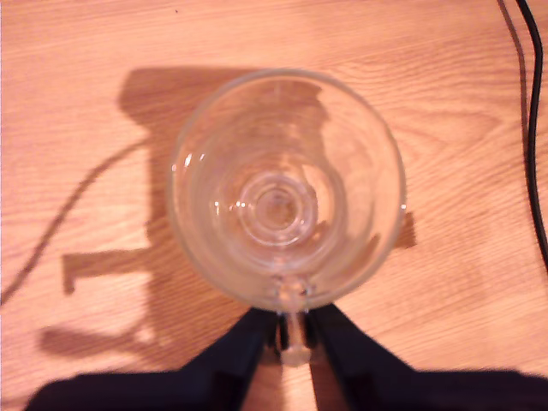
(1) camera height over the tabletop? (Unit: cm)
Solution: Approx. 21.8 centimeters
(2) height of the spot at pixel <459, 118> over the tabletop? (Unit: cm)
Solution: Approx. 0.0 centimeters
